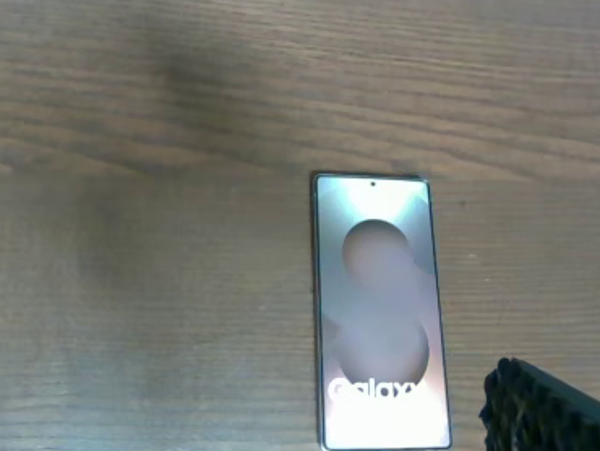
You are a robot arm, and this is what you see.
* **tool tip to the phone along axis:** 0.19 meters.
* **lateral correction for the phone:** 0.09 meters to the right.
